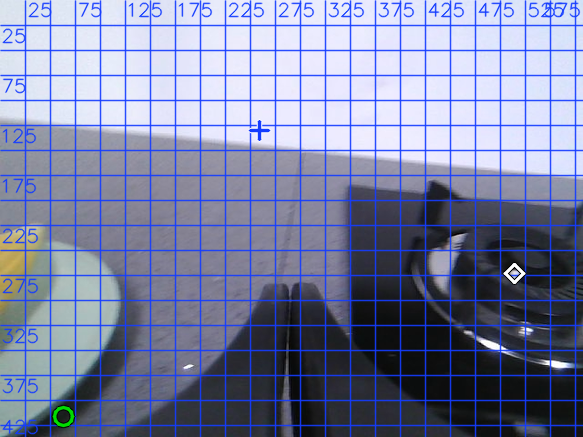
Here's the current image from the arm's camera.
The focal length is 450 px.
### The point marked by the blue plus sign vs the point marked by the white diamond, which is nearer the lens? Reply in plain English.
Of the two, the point marked by the blue plus sign and the point marked by the white diamond, the one nearest the camera is the point marked by the white diamond.

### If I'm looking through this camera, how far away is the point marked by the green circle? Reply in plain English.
Measured from the camera, the point marked by the green circle is 27.8 centimetres away.

